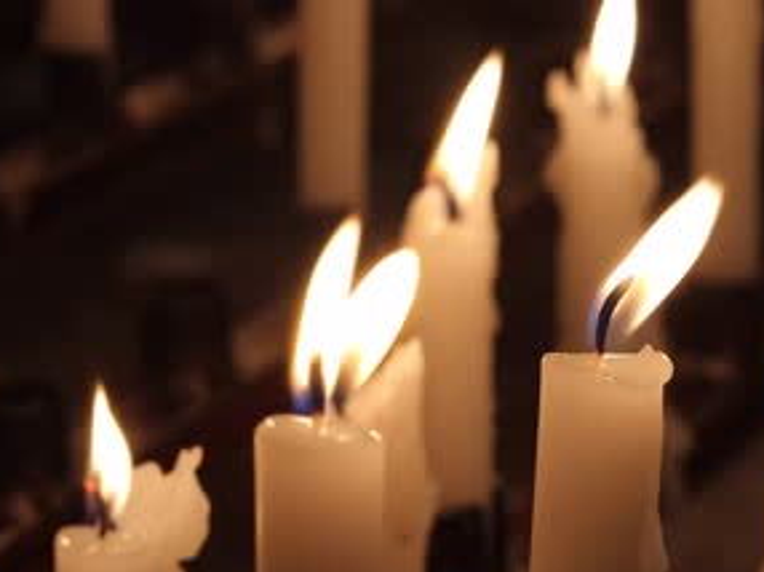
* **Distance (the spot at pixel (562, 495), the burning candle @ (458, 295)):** 6.4 in.
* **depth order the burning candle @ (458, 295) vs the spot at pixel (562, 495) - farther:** The burning candle @ (458, 295).
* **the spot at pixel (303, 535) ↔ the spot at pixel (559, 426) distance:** 2.1 in.
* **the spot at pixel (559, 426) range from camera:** 28.5 in.
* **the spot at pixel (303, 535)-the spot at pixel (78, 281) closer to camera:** The spot at pixel (303, 535).
